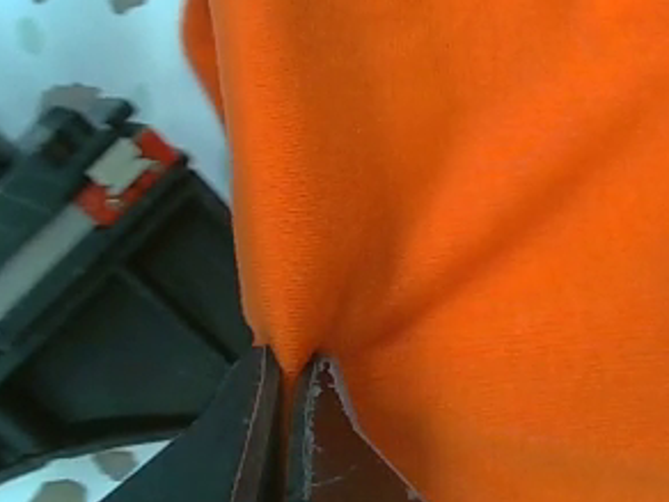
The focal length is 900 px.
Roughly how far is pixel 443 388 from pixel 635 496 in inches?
1.82

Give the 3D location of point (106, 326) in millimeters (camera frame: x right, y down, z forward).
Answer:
(-46, 15, 181)

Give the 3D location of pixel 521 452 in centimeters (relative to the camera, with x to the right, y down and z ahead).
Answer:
(3.9, 4.2, 18.6)

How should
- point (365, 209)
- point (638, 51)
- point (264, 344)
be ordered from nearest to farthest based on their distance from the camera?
point (264, 344)
point (365, 209)
point (638, 51)

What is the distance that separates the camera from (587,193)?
0.629ft

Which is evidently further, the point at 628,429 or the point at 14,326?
the point at 628,429

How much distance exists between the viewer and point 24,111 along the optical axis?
0.255 m

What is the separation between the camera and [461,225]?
0.185 meters

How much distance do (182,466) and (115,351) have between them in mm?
93

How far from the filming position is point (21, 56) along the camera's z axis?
25.5 centimetres

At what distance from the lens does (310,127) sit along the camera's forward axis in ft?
0.503

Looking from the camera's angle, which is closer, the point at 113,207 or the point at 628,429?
the point at 113,207

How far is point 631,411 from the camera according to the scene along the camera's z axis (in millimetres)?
187

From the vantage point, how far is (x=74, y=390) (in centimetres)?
18.4

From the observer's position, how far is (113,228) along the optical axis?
6.45 inches

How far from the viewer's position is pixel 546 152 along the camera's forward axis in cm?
19.0

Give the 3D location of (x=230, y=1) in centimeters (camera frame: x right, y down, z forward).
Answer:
(-1.8, -4.3, 15.3)

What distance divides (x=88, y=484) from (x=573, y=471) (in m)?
0.133

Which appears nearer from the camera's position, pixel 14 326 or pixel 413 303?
pixel 14 326

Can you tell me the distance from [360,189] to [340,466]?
79 millimetres

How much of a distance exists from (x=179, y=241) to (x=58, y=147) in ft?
0.115

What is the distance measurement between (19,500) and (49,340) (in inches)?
3.72

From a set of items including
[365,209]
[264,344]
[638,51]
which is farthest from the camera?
[638,51]
